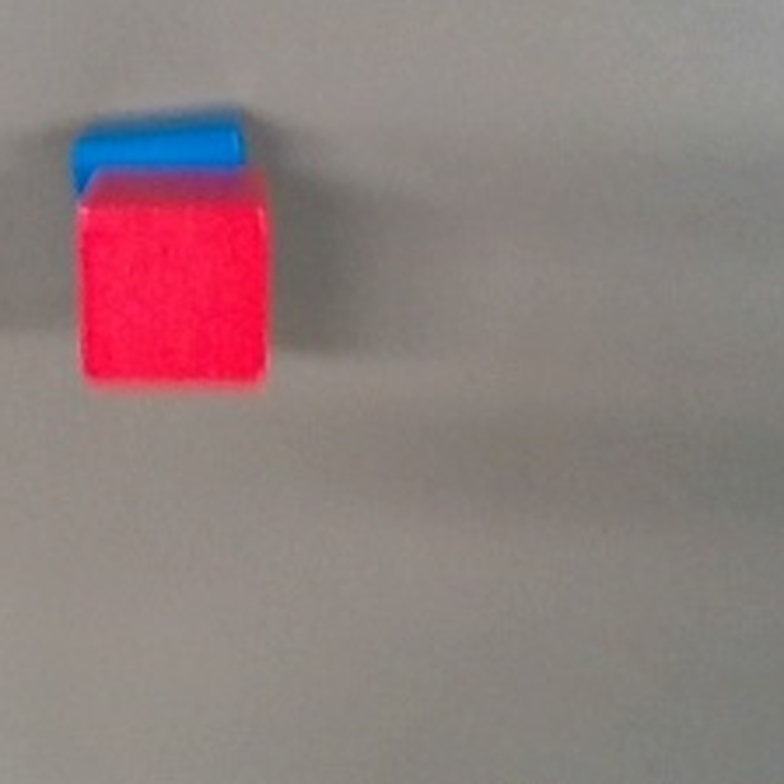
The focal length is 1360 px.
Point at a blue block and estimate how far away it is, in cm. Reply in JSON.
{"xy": [166, 138], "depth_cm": 39.6}
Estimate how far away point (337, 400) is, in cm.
46.0
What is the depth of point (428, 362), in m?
0.46
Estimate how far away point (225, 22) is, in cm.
42.2
